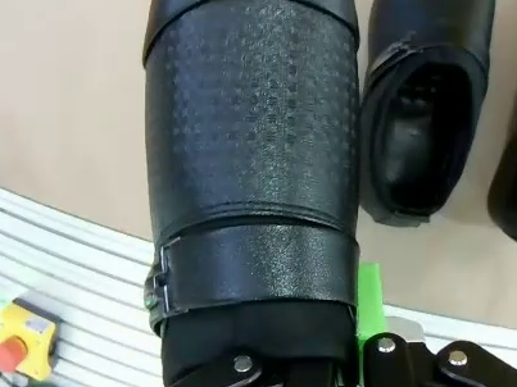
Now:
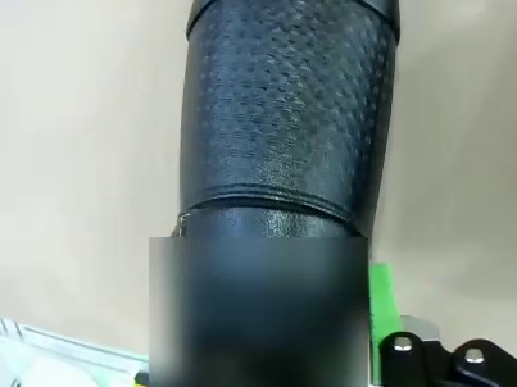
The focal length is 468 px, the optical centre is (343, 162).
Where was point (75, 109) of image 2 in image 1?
[88, 10]
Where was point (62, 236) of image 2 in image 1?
[37, 93]
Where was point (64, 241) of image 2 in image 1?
[38, 97]
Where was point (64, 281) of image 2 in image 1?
[21, 130]
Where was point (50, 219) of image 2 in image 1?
[35, 79]
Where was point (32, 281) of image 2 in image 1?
out of view
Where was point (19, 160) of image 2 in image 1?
[34, 35]
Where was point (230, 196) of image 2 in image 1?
moved
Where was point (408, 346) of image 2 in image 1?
on the gripper
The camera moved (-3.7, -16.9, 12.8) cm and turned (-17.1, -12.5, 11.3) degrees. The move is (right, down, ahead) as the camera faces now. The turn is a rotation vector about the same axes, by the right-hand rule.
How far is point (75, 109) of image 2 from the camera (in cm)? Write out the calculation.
Match in image 1: (88, 10)
Lens distortion: too large to triangulate
Depth ~ 21.6 cm
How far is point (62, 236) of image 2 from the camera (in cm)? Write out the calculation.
Match in image 1: (37, 93)
Lens distortion: too large to triangulate
Depth ~ 25.0 cm
